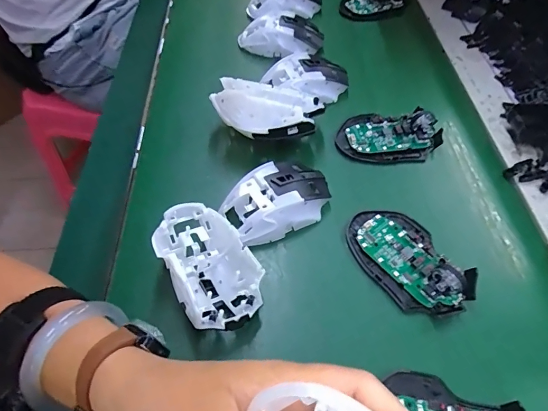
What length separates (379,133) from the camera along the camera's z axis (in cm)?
42.2

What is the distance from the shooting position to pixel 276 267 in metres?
0.339

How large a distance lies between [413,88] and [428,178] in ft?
0.591

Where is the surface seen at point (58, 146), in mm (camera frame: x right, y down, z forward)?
(-642, -175, 1120)

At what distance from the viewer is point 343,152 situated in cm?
41.5

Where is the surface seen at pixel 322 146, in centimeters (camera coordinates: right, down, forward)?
(5.4, -6.6, 42.8)

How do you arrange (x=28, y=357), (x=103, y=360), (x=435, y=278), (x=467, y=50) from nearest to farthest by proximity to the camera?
(x=103, y=360), (x=28, y=357), (x=435, y=278), (x=467, y=50)

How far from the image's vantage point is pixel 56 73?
0.806 metres

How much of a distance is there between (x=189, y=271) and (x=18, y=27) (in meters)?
0.734

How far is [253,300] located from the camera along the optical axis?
0.288 metres

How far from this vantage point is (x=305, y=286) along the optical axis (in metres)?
0.334

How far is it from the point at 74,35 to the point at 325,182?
669 mm

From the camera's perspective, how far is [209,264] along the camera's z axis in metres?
0.329

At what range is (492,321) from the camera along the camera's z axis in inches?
13.14

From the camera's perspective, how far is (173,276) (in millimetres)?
317

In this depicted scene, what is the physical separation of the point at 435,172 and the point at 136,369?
33.9 centimetres

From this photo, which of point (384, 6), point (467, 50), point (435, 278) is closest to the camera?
point (435, 278)

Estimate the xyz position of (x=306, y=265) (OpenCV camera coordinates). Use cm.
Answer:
(2.9, 5.5, 34.4)

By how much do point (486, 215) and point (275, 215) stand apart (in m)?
0.207

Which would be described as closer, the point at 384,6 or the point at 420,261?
the point at 420,261

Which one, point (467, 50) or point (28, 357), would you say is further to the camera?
point (467, 50)

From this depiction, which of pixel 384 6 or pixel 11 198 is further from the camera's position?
pixel 11 198

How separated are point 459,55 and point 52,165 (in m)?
1.285
